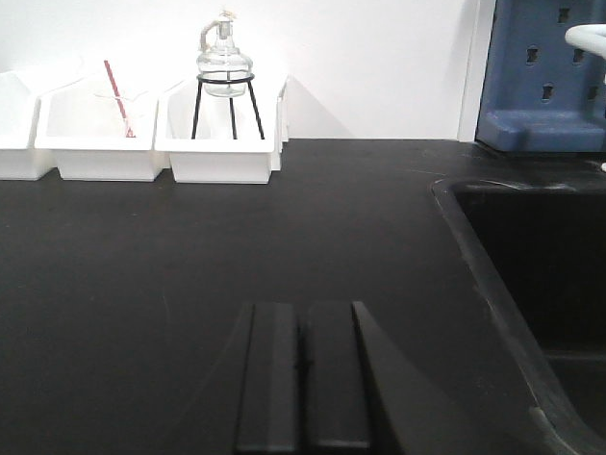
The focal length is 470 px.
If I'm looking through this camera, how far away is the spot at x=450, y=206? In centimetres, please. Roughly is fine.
I'd estimate 59 centimetres.

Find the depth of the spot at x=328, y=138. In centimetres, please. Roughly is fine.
It's 83 centimetres away.

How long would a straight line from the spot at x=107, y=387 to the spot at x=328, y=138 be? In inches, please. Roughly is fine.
It comes to 23 inches.

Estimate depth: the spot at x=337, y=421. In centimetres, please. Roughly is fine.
The camera is 8 centimetres from the spot at x=337, y=421.

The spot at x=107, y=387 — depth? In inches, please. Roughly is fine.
About 13 inches from the camera.

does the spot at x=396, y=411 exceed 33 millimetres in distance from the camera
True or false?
true

